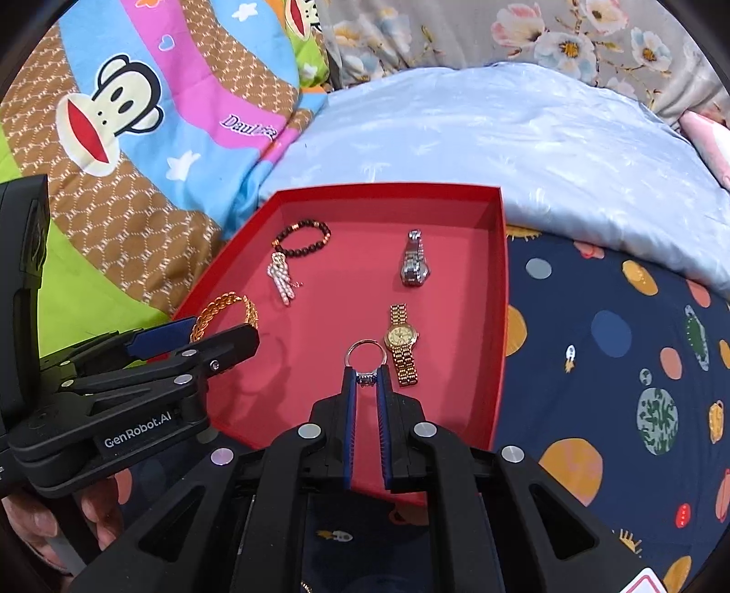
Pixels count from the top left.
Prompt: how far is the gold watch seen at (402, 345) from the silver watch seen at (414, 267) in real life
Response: About 6.8 centimeters.

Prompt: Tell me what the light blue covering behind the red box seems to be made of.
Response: It seems to be made of smooth, slightly shiny fabric.

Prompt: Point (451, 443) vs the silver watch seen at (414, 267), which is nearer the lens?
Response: Point (451, 443).

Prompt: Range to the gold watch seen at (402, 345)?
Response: About 18.8 centimeters.

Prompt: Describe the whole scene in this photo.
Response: A shallow red box holding a few pieces of jewelry and watches sits on a bed with colorful patterned fabrics. Black grippers reach in from the bottom and left, one holding a silver-colored ring-shaped piece and the other a gold-colored chain. A hand is partly visible at the lower left.

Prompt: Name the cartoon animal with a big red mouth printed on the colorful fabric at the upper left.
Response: It is a cartoon monkey.

